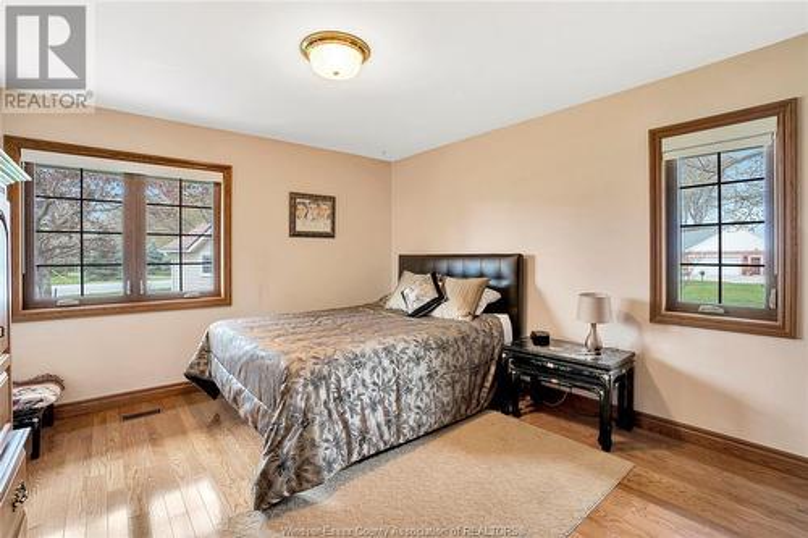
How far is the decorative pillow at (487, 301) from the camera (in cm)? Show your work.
Endpoints: (490, 288), (478, 315)
Actual size ≈ 26.6 cm
Apparent size = √((490 - 478)² + (315 - 288)²) = 30 px
Focal length ≈ 390 px
Distance from the camera = focal length × actual size / apparent size = 390 × 26.6 / 30 = 345.8 cm
